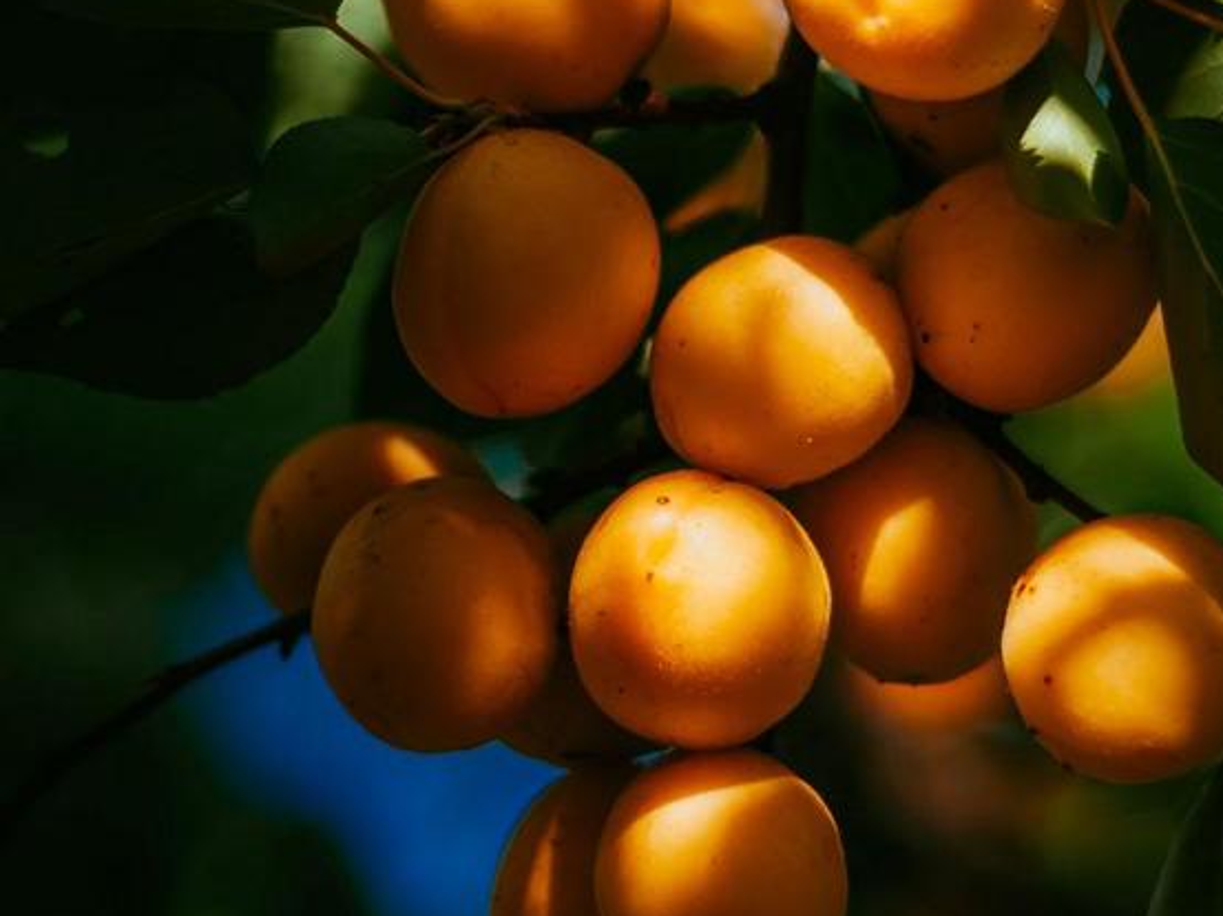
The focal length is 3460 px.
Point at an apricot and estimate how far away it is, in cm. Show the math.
Location: (525, 275)
Endpoints: (469, 412), (580, 144)
Apparent span = √((580 - 469)² + (412 - 144)²) = 290 px
True span ≈ 4.0 cm
Distance = focal length × true span / apparent span = 3460 × 4.0 / 290 = 47.7 cm
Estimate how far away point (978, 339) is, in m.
0.470
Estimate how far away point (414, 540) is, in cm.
47.6
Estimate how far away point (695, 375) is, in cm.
47.2
